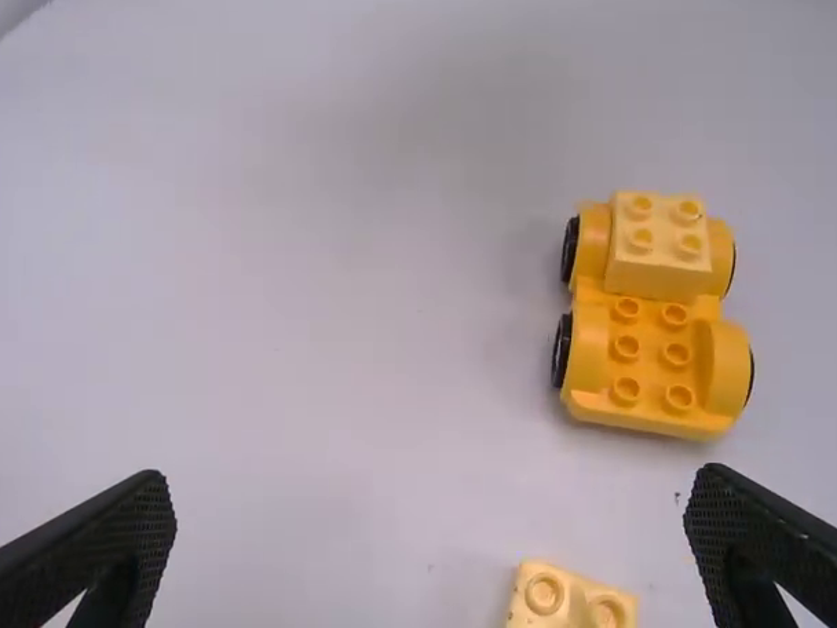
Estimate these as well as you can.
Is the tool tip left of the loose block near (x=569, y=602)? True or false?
true
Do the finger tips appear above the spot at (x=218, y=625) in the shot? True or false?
true
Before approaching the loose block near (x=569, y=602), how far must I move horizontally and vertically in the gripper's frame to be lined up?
right: 3.6 centimetres; down: 6.0 centimetres
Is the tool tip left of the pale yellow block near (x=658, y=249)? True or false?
true
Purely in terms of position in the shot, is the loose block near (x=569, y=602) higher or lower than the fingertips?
lower
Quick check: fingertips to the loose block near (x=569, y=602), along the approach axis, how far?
2.1 centimetres
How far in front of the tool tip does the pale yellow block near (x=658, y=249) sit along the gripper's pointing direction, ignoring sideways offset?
10.2 centimetres
